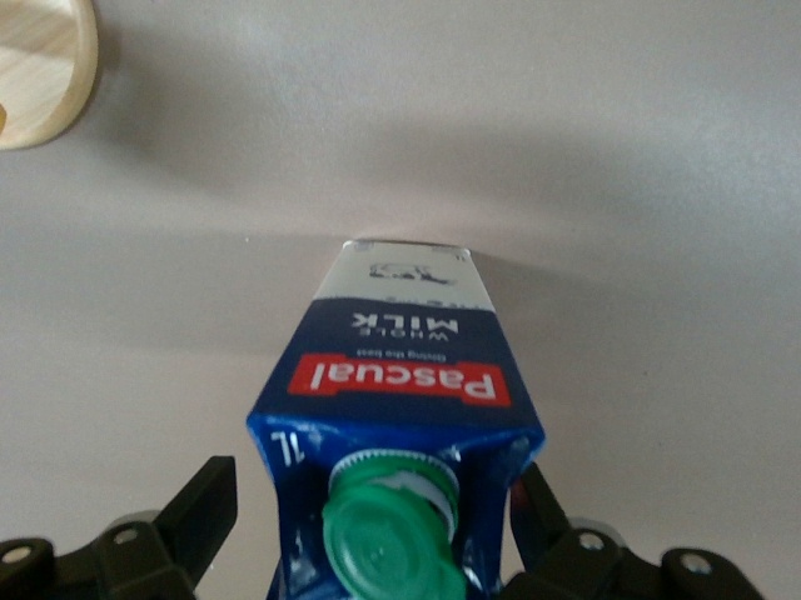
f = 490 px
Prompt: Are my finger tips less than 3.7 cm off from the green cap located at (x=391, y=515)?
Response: No

